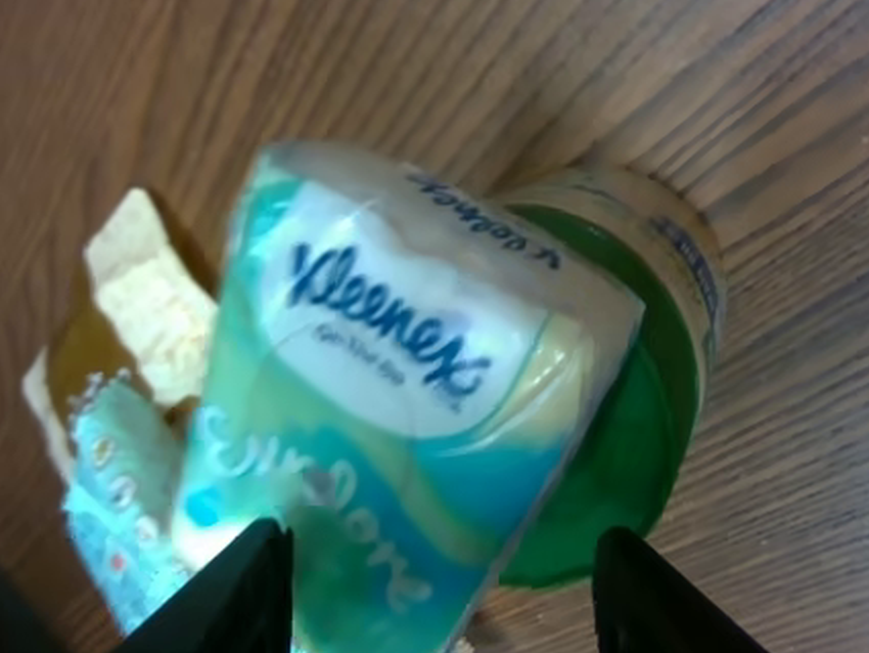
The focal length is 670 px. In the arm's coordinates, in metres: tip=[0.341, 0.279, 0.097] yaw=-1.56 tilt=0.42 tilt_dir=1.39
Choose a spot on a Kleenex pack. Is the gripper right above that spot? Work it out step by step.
Kleenex pack: at (395, 392)
Spot straight below the gripper: (458, 558)
Gap right in the picture ≈ -0.006 m
Gap up in the picture ≈ 0.028 m
Picture right, in the arm's axes = (cos(yaw), sin(yaw)) = (cos(-1.56), sin(-1.56)) = (0.011, -1.000)
Picture up, in the arm's axes = (-sin(yaw), cos(yaw)) = (1.000, 0.011)
Move = gap right · picture right + gap up · picture up = -0.006 · (0.011, -1.000) + 0.028 · (1.000, 0.011) = (0.028, 0.006) m
Goal = tip + move = (0.341, 0.279) + (0.028, 0.006) = (0.369, 0.285) m
Distance to move = √(0.028² + 0.006²) = 0.029 m
Lined up (within 0.02 m)? 0.029 ≥ 0.02, so no
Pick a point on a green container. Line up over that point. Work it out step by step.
Green container: at (632, 441)
Spot straight below the gripper: (458, 558)
Gap right in the picture ≈ 0.020 m
Gap up in the picture ≈ 0.013 m
Picture right, in the arm's axes = (cos(yaw), sin(yaw)) = (cos(-1.56), sin(-1.56)) = (0.011, -1.000)
Picture up, in the arm's axes = (-sin(yaw), cos(yaw)) = (1.000, 0.011)
Move = gap right · picture right + gap up · picture up = 0.020 · (0.011, -1.000) + 0.013 · (1.000, 0.011) = (0.013, -0.020) m
Goal = tip + move = (0.341, 0.279) + (0.013, -0.020) = (0.354, 0.259) m
Distance to move = √(0.013² + (-0.020)²) = 0.024 m
Lined up already (within 0.02 m)? 0.024 ≥ 0.02, so no
